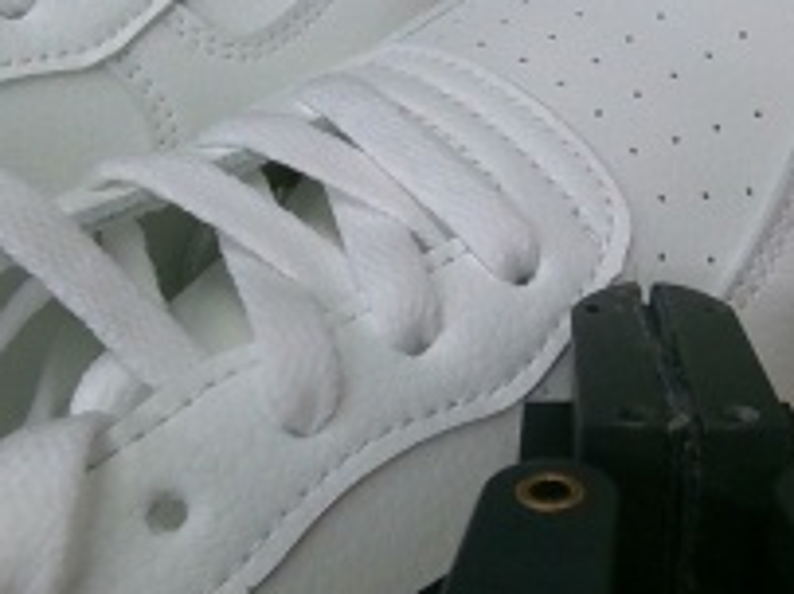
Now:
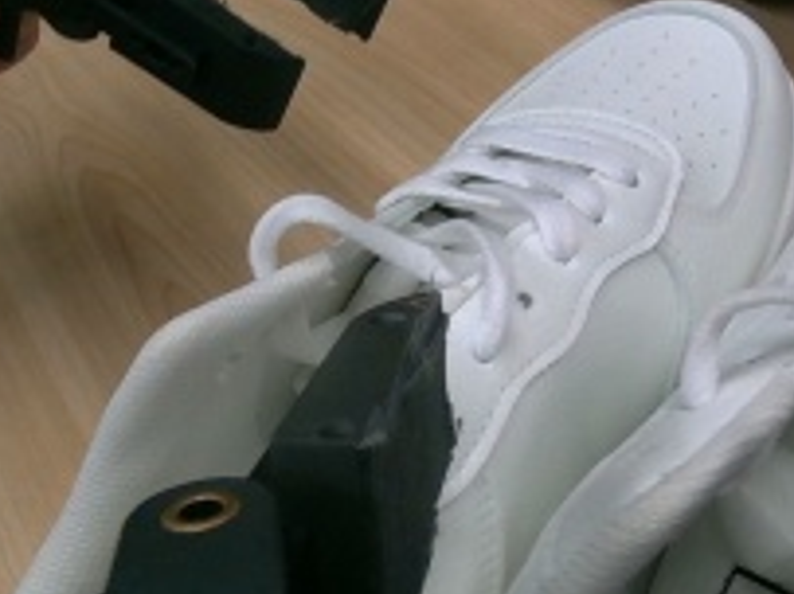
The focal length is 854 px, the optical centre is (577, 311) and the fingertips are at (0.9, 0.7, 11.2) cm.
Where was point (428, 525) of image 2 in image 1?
out of view
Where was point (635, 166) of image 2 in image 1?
out of view
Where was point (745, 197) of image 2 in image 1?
[314, 28]
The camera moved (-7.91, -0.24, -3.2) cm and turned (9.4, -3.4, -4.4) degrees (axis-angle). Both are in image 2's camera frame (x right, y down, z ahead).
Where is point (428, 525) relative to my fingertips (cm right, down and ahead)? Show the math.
Match in image 1: out of view, so can't triangulate
Depth by eye: about 9.1 cm
Right of the camera = (x - centre x) * depth / focal length = (428 - 577) * 9.1 / 854 = -1.6 cm
Down from the camera = (y - centre y) * depth / focal length = (525 - 311) * 9.1 / 854 = 2.3 cm
From the fingertips = (right, down, depth) - fingertips = (-1.6, 2.3, 9.1) - (0.9, 0.7, 11.2) = (-2.5, 1.6, -2.1) cm
Is that point where the fingertips would close? maybe
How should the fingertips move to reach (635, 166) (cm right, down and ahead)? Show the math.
Match in image 1: out of view, so can't triangulate
Depth by eye: about 18.7 cm
Right of the camera = (x - centre x) * depth / focal length = (635 - 577) * 18.7 / 854 = 1.3 cm
Down from the camera = (y - centre y) * depth / focal length = (166 - 311) * 18.7 / 854 = -3.2 cm
From the fingertips = (right, down, depth) - fingertips = (1.3, -3.2, 18.7) - (0.9, 0.7, 11.2) = (0.4, -3.9, 7.5) cm
Is that point where the fingertips would close? no
